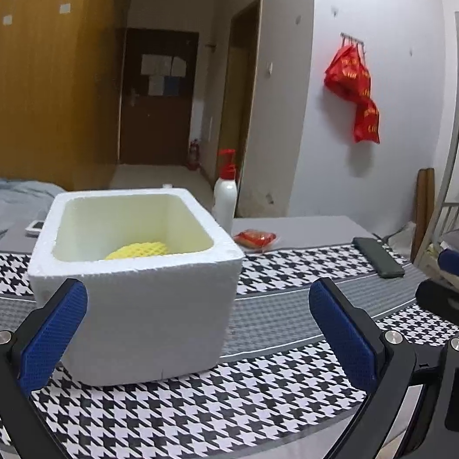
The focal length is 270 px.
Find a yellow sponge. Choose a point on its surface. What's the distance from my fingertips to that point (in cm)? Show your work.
Where the fingertips would meet: pixel (197, 271), depth ≈ 13.1 cm
Yellow sponge: pixel (140, 249), depth ≈ 30.6 cm
Forward = object depth - fingertip depth = 30.6 - 13.1 = 17.5 cm
Right of the fingertips ≈ -6.6 cm
Down from the fingertips ≈ 2.1 cm
Total distance = √(forward² + right² + down²) = √(17.5² + (-6.6)² + 2.1²) = 18.8 cm
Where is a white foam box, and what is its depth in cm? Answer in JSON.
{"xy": [157, 316], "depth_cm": 20.3}
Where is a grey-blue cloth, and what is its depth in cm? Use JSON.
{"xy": [4, 203], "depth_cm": 110.3}
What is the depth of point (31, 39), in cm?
103.9
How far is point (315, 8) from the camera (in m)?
1.139
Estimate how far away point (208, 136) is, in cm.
349.6
